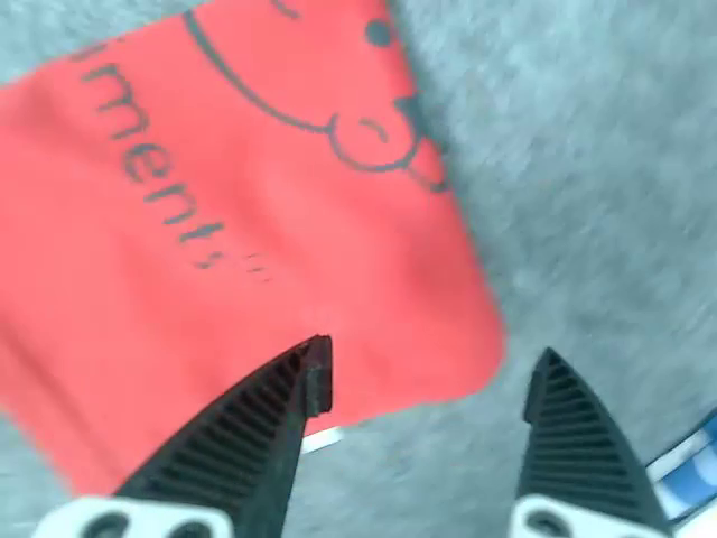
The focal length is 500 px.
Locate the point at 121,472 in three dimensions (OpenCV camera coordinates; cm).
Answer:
(-10.4, 8.5, 21.2)

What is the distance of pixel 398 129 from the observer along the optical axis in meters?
0.18

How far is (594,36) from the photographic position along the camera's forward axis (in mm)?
174

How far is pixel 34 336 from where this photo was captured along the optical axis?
191mm

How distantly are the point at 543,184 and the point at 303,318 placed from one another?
10.4cm

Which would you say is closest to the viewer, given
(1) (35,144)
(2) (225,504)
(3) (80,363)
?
(2) (225,504)

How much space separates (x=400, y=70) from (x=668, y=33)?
0.310ft

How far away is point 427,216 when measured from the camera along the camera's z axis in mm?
188

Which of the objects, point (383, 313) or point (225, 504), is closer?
point (225, 504)

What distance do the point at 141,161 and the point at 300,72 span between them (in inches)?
2.48

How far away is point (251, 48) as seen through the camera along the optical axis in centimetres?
16.7

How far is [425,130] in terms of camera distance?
17.9 centimetres

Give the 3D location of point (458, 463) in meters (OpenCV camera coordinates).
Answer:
(0.039, 0.085, 0.221)

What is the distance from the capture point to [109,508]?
71 mm

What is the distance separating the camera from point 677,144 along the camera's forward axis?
0.19 m

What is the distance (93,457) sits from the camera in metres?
0.21

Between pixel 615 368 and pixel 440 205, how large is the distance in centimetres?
10.3

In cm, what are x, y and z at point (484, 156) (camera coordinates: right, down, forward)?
(4.2, -4.1, 18.3)

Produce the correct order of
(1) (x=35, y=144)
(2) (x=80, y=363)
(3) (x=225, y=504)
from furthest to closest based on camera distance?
(2) (x=80, y=363) > (1) (x=35, y=144) > (3) (x=225, y=504)

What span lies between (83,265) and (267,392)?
116mm

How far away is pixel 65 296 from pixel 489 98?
17.0 centimetres

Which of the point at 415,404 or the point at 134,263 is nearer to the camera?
the point at 134,263

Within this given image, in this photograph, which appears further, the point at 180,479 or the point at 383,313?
the point at 383,313
